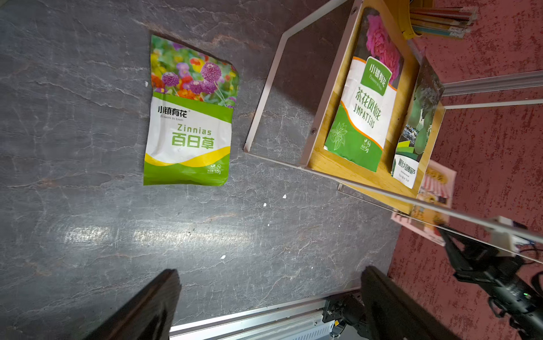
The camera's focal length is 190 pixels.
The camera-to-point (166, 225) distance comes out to 0.287 meters.
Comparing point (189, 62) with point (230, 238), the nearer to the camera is point (189, 62).
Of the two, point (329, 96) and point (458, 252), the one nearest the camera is point (329, 96).
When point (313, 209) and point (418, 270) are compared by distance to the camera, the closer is point (313, 209).
